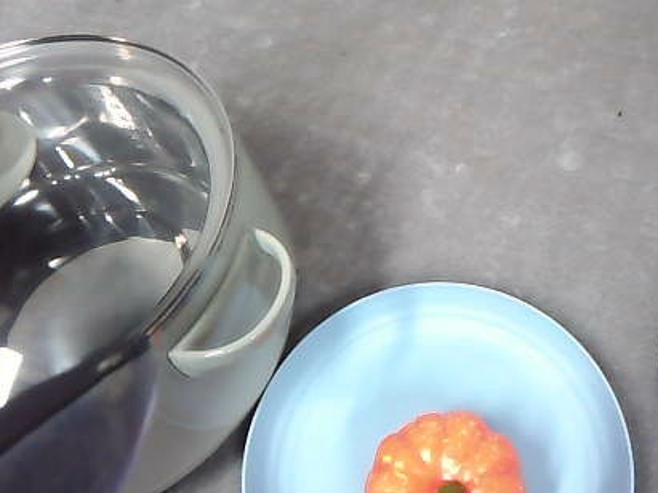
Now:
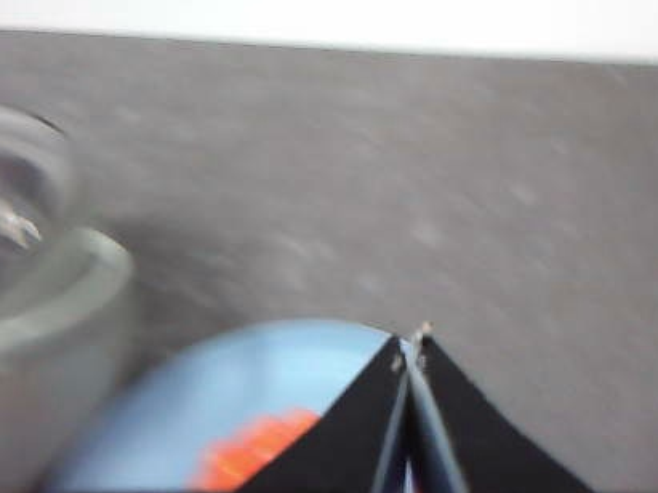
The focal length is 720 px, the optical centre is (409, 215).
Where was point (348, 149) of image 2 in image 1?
[485, 31]
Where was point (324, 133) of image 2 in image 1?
[458, 5]
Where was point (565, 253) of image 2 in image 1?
out of view
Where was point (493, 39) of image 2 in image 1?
out of view
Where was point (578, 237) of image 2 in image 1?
out of view
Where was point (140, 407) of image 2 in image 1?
[302, 357]
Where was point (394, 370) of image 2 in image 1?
on the gripper
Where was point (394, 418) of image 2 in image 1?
on the gripper
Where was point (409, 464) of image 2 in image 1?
on the gripper
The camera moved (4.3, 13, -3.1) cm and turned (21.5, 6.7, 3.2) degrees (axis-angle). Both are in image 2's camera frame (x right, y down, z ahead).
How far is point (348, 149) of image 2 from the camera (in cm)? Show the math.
Same point in image 1: (485, 31)
Lens distortion: small
Corrected for the turn = (485, 31) rotated by (-21.5, -6.7, -3.2) degrees = (396, 304)
Parallax in y = 304 − 149 = 155 px
Pixels from centre = 304 − 215 = 89 px
Depth = (focal length × move down − pixels from centre × move ahead) / parallax = (720 × 13 − 89 × (-3.1)) / 155 = (9360 − (-275.9)) / 155 = 9635.9 / 155 = 62.2 cm
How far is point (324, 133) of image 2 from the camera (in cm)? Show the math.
Same point in image 1: (458, 5)
Lens distortion: small
Corrected for the turn = (458, 5) rotated by (-21.5, -6.7, -3.2) degrees = (369, 281)
Parallax in y = 281 − 133 = 148 px
Pixels from centre = 281 − 215 = 66 px
Depth = (focal length × move down − pixels from centre × move ahead) / parallax = (720 × 13 − 66 × (-3.1)) / 148 = (9360 − (-204.6)) / 148 = 9564.6 / 148 = 64.6 cm
